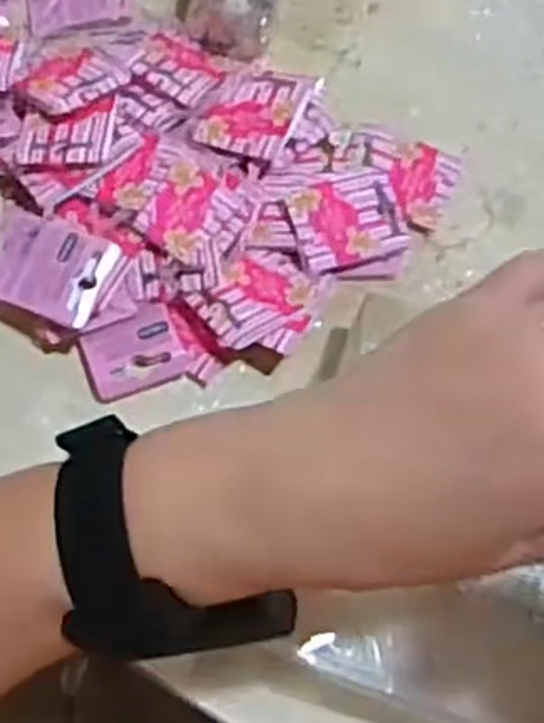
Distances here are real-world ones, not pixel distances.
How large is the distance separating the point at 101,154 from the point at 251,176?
0.081 meters

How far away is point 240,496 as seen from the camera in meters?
0.286

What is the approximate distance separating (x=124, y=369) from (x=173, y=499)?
0.193 metres

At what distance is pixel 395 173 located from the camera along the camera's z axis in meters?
0.535

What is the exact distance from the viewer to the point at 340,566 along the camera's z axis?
27.8cm

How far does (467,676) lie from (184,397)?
0.591ft

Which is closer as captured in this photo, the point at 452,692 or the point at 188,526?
the point at 188,526

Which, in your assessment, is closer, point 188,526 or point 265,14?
point 188,526

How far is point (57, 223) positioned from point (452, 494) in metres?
0.271

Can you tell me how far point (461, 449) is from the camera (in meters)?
0.272

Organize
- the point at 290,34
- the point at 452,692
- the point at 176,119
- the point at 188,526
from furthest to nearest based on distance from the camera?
1. the point at 290,34
2. the point at 176,119
3. the point at 452,692
4. the point at 188,526

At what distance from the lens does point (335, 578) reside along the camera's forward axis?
28.0 centimetres

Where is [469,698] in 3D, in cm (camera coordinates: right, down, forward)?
(8.6, 15.0, 45.8)

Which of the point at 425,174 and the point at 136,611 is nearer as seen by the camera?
the point at 136,611

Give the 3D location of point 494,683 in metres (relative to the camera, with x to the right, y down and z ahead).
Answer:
(0.098, 0.145, 0.464)

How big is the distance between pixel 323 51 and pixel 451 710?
351 mm

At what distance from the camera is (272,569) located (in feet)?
0.934

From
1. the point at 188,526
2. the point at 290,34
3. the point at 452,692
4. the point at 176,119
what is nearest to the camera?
the point at 188,526

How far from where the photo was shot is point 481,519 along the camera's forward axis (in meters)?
0.272

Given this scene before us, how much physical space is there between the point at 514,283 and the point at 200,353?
0.209 metres

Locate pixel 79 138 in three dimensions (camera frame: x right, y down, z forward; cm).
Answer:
(-9.4, -10.9, 47.6)

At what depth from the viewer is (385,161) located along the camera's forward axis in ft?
1.763

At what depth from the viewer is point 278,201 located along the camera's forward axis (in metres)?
0.512
